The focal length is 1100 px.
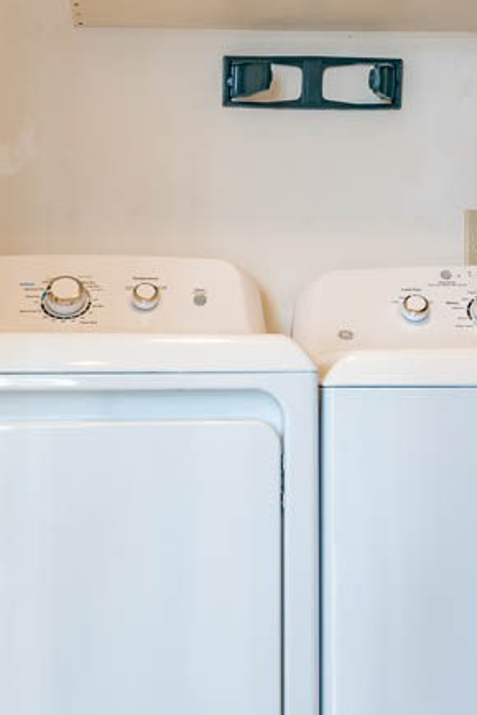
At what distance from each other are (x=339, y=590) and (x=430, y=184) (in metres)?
0.92

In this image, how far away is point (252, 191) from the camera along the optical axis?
189 centimetres

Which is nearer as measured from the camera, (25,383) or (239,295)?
(25,383)

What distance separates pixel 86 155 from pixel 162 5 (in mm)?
273

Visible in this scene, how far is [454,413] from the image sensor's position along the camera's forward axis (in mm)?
1215

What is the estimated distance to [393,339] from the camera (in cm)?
169

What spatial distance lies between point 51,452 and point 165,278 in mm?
545

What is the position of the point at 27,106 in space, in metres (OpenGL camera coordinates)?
(-0.35, 0.41, -1.88)

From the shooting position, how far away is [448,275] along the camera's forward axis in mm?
1727

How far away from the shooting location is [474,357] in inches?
48.3

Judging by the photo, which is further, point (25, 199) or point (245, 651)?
point (25, 199)

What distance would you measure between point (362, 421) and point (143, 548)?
28 centimetres

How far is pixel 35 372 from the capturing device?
1.22m

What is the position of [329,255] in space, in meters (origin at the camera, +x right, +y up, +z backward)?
(0.16, 0.17, -1.89)

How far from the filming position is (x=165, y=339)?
1236 mm

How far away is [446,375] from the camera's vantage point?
1219 millimetres

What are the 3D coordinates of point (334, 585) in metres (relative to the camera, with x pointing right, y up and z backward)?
(0.11, -0.26, -1.21)

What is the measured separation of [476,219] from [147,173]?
565mm

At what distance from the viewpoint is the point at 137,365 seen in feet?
4.03

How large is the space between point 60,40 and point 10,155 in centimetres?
21

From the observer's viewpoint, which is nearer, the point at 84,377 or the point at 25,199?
the point at 84,377
